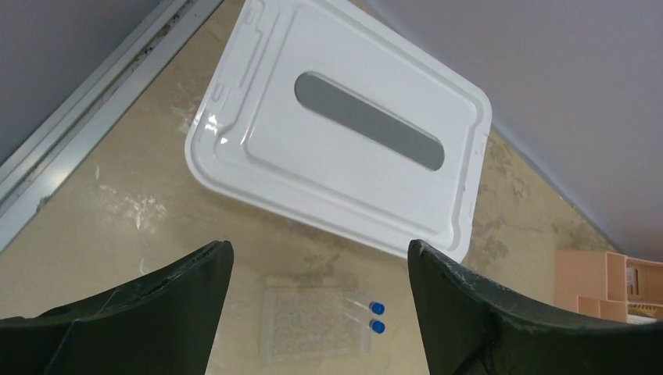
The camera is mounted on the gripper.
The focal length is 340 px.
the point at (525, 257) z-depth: 62 centimetres
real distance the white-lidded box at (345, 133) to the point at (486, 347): 24 centimetres
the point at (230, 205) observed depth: 40 centimetres
